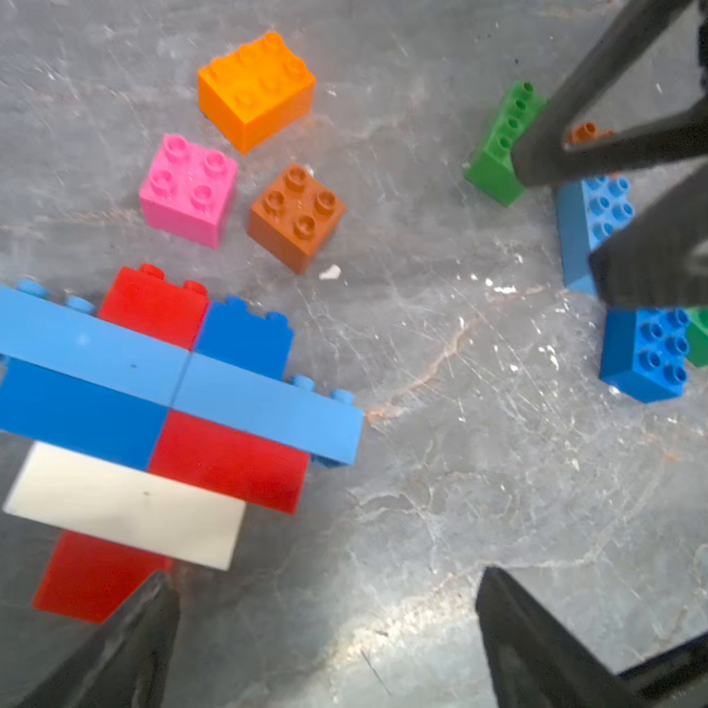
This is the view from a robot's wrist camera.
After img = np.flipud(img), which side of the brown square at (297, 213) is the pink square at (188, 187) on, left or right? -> left
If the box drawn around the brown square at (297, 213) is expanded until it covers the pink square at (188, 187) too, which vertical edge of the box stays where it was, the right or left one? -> right
